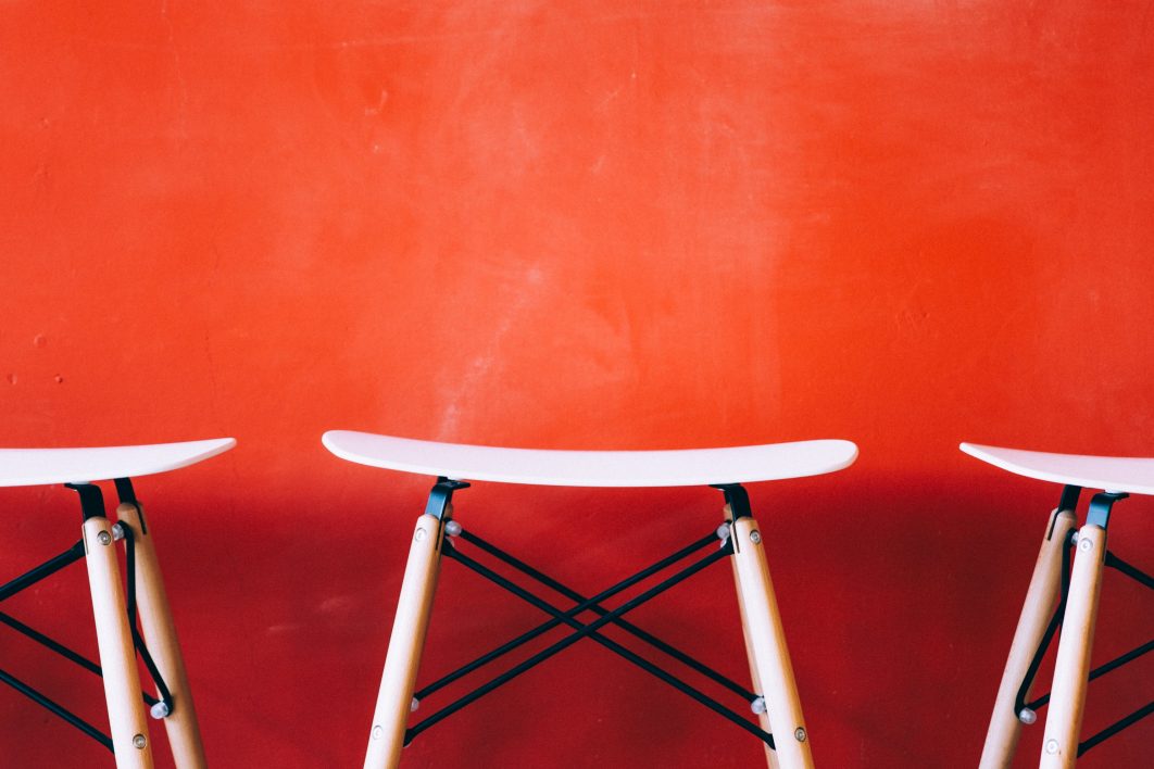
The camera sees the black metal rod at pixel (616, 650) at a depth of 47 in.
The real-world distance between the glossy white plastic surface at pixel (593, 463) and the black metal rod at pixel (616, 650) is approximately 6 in.
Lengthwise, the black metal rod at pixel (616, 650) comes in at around 12 in.
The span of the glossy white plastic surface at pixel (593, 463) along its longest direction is 15 in.
